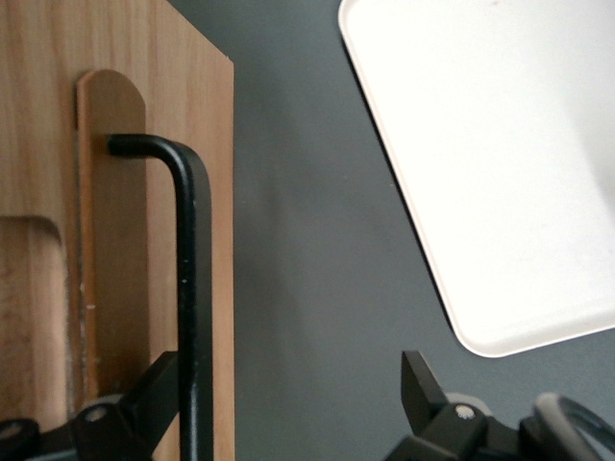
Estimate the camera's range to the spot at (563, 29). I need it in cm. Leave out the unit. 33.0
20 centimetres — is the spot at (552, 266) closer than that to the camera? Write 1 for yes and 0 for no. 0
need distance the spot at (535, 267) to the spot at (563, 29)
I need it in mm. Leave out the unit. 218
